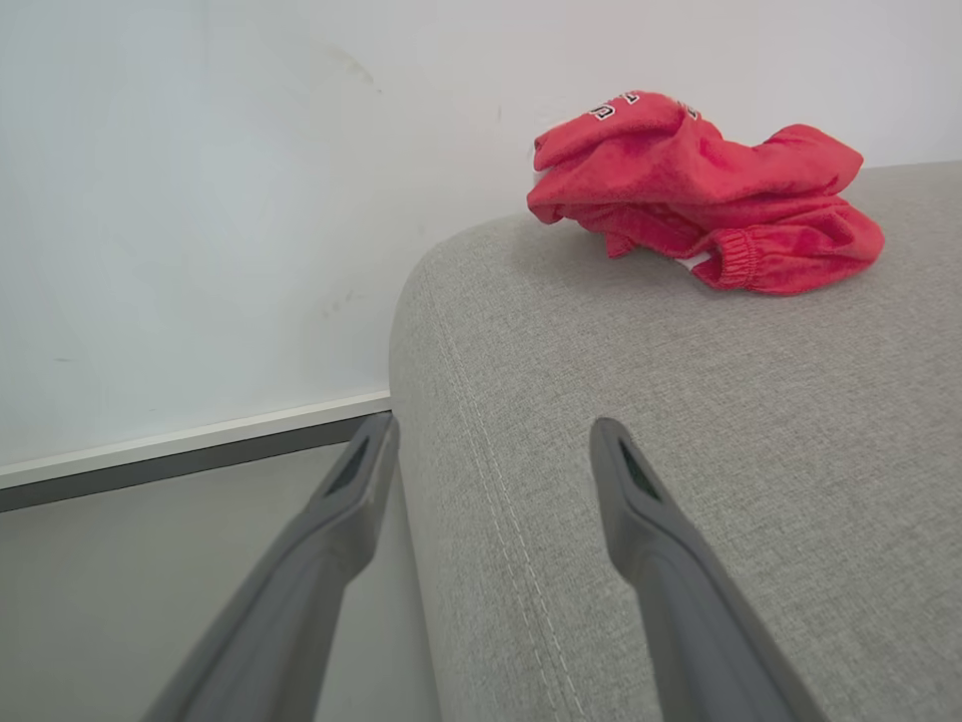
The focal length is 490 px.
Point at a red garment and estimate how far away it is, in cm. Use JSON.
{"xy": [701, 196], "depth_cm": 21.4}
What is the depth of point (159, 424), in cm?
57.5
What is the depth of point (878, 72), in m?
0.525
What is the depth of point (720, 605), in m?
0.062
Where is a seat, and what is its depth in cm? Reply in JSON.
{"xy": [864, 481], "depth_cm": 16.5}
